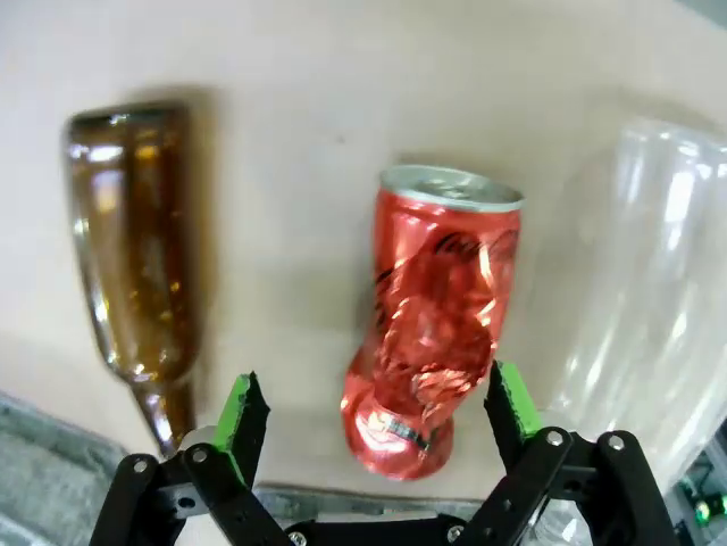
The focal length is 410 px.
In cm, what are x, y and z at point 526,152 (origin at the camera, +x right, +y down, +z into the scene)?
(6.5, -5.1, 15.2)

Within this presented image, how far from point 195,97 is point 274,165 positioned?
4.5cm

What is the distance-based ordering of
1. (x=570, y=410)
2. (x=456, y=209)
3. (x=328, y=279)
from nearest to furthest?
(x=456, y=209) → (x=328, y=279) → (x=570, y=410)

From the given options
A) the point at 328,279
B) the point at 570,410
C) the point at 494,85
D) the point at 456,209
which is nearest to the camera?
the point at 456,209

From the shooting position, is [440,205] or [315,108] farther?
[315,108]

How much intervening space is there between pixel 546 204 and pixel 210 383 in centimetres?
19.6

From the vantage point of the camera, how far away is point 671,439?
0.735 ft

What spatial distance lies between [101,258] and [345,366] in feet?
0.412

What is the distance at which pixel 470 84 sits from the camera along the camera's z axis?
0.465 ft

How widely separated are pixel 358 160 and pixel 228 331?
107 millimetres

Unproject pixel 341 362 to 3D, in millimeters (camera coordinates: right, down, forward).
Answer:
(-11, 40, 204)

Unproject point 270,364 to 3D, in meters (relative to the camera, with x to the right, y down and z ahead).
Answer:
(-0.048, 0.043, 0.209)

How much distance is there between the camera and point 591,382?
0.202 meters

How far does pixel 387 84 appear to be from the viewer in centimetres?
14.4

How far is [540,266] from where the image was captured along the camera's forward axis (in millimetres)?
173

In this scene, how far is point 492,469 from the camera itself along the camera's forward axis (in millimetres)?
238

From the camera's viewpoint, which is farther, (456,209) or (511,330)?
(511,330)

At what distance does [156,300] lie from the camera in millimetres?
146

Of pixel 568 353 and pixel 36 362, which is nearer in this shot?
pixel 568 353

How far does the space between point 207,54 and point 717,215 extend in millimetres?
247

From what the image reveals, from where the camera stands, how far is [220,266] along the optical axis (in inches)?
7.27

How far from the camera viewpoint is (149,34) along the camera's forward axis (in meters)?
0.137

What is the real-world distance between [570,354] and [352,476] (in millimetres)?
155
